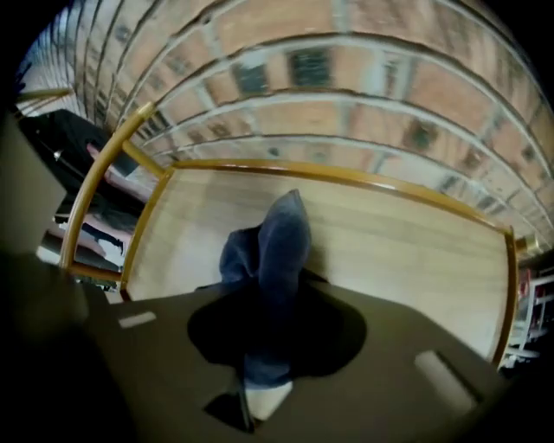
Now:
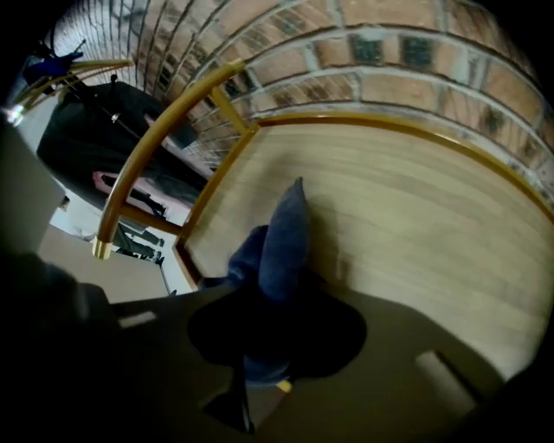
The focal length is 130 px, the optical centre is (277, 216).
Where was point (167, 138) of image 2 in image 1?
[110, 168]
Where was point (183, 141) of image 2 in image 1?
[125, 169]
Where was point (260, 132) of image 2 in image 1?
[174, 177]
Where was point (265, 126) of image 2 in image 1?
[178, 169]
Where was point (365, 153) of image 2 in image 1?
[242, 209]
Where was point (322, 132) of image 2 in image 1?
[214, 182]
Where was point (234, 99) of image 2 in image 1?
[158, 135]
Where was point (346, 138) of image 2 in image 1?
[231, 190]
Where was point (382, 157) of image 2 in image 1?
[255, 214]
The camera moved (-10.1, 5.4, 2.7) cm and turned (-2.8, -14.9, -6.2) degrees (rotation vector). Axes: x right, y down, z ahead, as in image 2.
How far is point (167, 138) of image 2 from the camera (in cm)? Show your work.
In image 1: (110, 168)
Lens distortion: too large to triangulate
Depth by eye ≈ 46.3 cm
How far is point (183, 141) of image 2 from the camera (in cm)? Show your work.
In image 1: (125, 169)
Lens distortion: too large to triangulate
Depth by eye ≈ 51.4 cm
